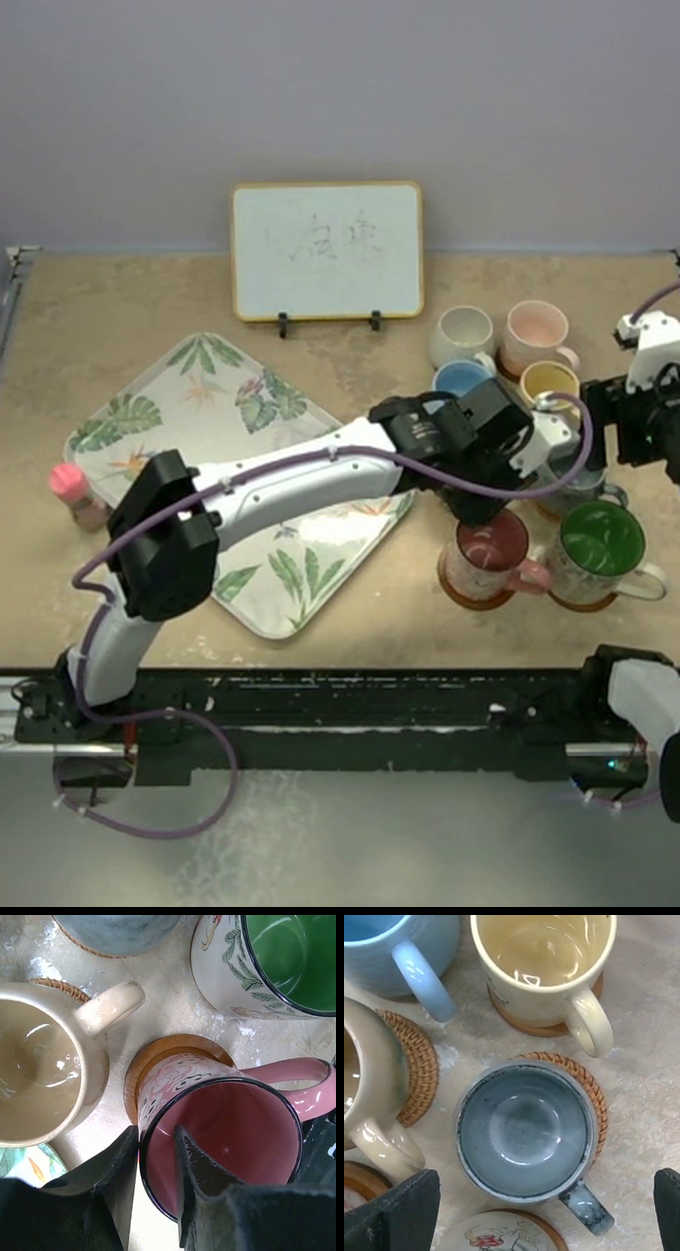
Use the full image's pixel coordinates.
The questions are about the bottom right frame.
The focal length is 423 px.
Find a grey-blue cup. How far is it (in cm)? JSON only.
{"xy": [522, 1127], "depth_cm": 32.1}
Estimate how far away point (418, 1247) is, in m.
0.127
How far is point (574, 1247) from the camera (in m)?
0.341
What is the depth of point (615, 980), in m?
0.335
